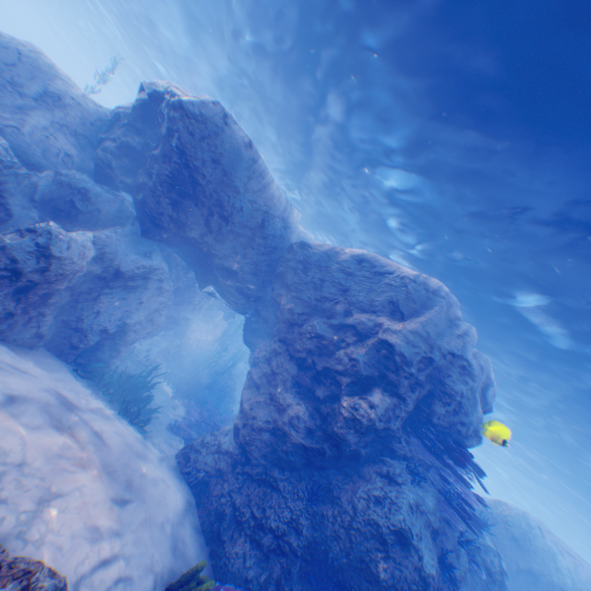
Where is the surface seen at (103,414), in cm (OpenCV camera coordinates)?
(-439, 272, 677)

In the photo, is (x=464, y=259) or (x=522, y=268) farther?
(x=464, y=259)

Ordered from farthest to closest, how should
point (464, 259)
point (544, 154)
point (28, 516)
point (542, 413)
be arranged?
point (542, 413) > point (464, 259) > point (544, 154) > point (28, 516)

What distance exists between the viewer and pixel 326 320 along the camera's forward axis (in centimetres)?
851

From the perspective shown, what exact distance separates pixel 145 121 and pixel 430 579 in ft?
41.9

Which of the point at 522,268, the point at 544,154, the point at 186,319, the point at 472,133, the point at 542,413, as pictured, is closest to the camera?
the point at 544,154

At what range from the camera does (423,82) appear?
7.57 m

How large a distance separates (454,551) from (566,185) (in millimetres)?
8952

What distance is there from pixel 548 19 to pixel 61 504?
10630 mm

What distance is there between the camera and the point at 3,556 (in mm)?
2455

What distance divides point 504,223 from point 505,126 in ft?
9.84

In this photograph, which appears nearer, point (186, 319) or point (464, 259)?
point (464, 259)

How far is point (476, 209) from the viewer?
920 cm

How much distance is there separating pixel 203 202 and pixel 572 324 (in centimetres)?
1215

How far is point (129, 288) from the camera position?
862 centimetres

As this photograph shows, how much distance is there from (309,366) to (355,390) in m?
1.49

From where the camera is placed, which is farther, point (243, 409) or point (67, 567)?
point (243, 409)

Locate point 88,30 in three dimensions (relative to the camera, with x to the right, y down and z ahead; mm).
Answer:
(-21321, -27304, 30391)

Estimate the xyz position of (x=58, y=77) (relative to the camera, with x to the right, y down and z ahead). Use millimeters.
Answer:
(-6438, -5936, 8031)

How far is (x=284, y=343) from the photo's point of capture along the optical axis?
9.19 metres

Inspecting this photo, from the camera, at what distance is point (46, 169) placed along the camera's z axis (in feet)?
24.2

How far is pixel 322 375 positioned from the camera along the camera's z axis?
26.4ft

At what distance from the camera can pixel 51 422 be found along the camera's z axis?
482cm
